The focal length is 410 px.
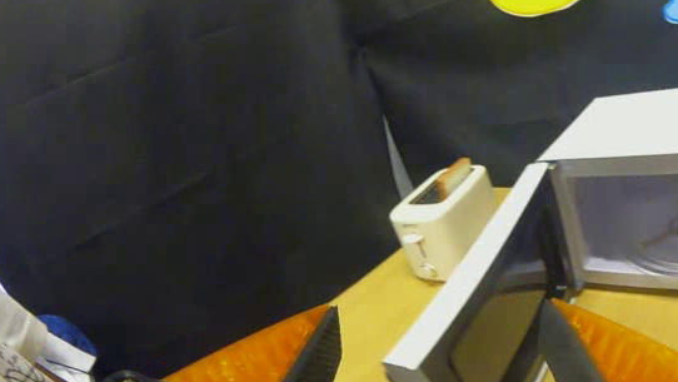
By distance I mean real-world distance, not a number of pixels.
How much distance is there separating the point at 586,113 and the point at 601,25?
0.260 meters

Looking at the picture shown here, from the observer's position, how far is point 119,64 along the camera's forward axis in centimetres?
83.5

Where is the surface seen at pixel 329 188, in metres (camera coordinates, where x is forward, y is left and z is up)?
(1.142, 0.028, 0.007)

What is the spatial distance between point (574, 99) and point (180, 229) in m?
0.967

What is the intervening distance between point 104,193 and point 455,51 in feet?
3.084

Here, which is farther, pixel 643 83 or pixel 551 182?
pixel 643 83

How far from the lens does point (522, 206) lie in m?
0.370

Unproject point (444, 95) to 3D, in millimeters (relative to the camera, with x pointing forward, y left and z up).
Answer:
(1030, -274, 288)

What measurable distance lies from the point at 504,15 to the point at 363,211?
0.724m

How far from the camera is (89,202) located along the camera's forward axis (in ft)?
2.714

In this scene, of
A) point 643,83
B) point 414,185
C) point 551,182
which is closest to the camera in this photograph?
point 551,182

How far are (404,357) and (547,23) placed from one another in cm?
81.1

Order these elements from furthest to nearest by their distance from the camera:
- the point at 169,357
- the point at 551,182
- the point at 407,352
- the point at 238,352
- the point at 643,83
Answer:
the point at 169,357 > the point at 643,83 > the point at 551,182 > the point at 407,352 > the point at 238,352

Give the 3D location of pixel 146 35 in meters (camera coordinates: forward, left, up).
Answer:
(0.861, 0.496, 0.404)

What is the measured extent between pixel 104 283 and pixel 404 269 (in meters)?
0.710

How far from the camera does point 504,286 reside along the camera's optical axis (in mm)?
325

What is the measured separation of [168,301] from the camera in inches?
36.45

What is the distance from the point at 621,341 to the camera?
0.308ft

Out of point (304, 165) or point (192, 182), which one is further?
point (304, 165)

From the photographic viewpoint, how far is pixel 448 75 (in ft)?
3.246

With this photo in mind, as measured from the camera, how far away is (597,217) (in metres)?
0.471

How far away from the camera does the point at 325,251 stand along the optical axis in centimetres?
114.1

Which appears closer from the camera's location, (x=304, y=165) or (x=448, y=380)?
(x=448, y=380)
